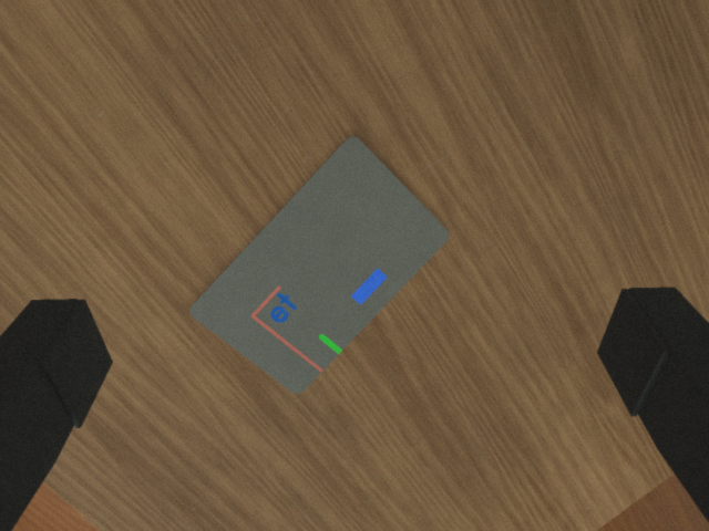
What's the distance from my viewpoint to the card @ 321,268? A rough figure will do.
around 19 centimetres
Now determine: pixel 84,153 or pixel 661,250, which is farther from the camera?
pixel 661,250
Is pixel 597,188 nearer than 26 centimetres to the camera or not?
yes
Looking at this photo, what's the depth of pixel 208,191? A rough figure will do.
around 17 centimetres
